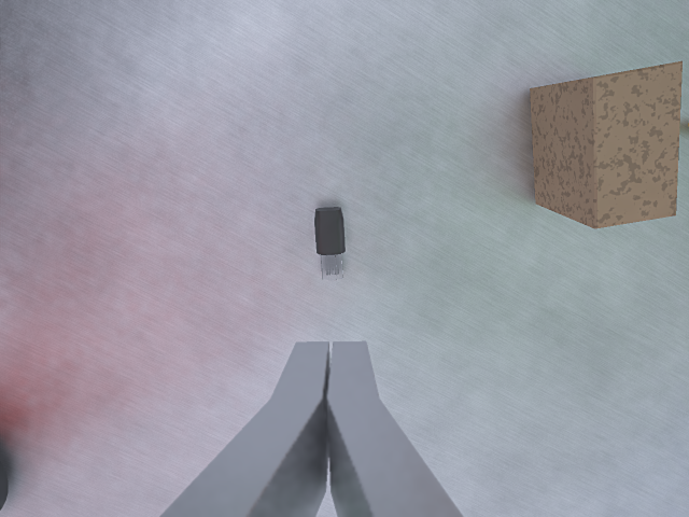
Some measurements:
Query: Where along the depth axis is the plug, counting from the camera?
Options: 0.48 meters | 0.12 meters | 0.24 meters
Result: 0.24 meters
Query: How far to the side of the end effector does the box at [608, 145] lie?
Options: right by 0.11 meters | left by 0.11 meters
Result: right by 0.11 meters
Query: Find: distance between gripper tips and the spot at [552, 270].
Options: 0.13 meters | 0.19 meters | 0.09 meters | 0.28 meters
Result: 0.19 meters
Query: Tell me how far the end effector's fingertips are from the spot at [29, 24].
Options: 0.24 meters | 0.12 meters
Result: 0.24 meters
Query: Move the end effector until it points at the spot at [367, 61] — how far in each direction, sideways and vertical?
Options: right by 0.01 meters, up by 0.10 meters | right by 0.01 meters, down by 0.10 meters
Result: right by 0.01 meters, up by 0.10 meters
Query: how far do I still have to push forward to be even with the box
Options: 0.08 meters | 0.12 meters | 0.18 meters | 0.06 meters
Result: 0.08 meters
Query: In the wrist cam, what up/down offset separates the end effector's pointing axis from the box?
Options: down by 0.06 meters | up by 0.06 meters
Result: up by 0.06 meters
